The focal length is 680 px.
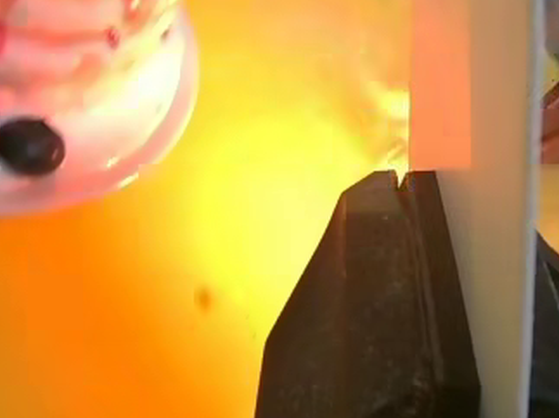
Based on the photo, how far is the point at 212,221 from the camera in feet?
0.615

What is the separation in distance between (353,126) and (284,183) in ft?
0.154

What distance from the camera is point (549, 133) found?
179 millimetres

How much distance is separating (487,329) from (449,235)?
0.013 m

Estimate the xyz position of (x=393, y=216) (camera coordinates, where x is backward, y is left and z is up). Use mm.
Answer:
(-73, -12, -1)

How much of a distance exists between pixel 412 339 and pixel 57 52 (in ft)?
0.356

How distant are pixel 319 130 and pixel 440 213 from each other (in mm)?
161

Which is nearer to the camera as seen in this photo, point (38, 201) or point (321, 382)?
point (321, 382)

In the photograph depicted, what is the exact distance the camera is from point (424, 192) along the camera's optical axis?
0.075 metres

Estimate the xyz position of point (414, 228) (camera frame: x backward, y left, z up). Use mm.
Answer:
(-71, -14, -2)

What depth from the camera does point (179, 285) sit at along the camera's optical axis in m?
0.172

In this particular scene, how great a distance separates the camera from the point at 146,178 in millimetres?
183

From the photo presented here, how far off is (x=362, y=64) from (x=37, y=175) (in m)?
0.149

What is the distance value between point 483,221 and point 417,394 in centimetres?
1.6

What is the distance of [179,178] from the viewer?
0.188m

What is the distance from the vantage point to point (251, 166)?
20.4cm

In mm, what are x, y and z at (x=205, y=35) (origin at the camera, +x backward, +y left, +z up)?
(-218, 24, 55)

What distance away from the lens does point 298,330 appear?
0.214 feet

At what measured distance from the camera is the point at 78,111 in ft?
0.536
